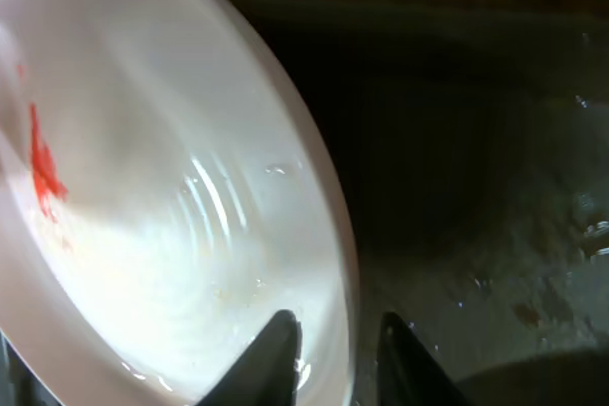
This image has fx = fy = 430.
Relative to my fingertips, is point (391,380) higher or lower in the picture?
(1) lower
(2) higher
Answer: 1
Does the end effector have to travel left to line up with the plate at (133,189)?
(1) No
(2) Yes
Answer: 2
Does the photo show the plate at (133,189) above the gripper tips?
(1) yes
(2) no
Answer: 1
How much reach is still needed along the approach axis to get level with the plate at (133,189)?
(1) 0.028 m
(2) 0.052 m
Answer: 2
